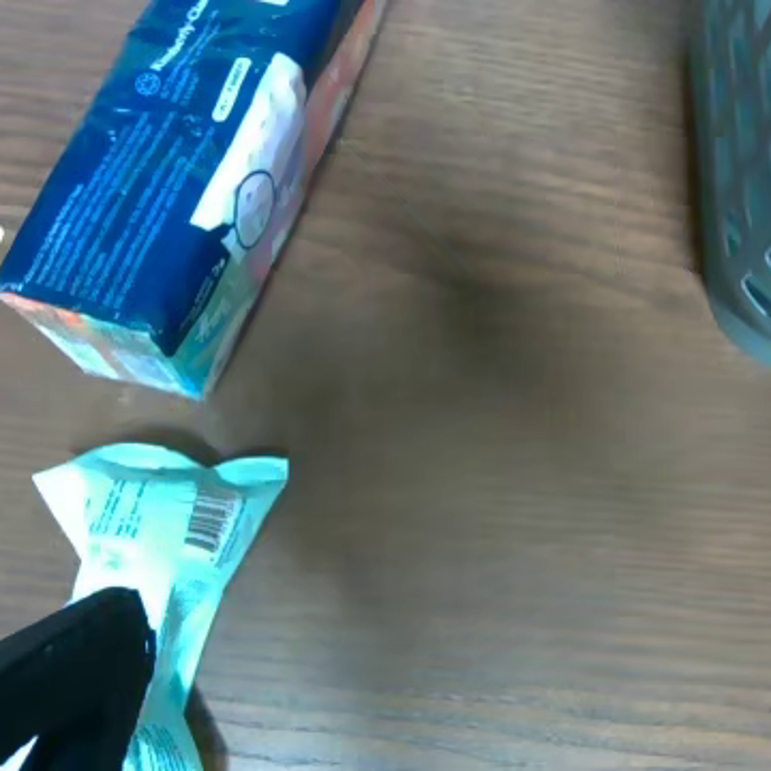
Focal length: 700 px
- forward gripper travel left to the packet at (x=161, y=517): 11 centimeters
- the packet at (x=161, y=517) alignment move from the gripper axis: left 10 centimeters and down 6 centimeters
